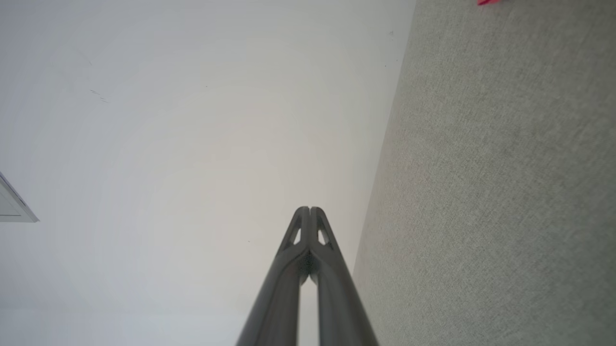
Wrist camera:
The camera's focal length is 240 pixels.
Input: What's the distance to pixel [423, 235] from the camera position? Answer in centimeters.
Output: 23.2
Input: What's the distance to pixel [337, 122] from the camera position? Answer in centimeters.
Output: 59.4
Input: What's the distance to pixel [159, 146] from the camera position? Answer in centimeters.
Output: 58.5
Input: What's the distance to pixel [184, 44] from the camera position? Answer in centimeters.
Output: 49.2
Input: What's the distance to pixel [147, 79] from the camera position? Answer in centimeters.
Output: 50.9
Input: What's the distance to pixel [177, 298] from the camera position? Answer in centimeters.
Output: 81.8
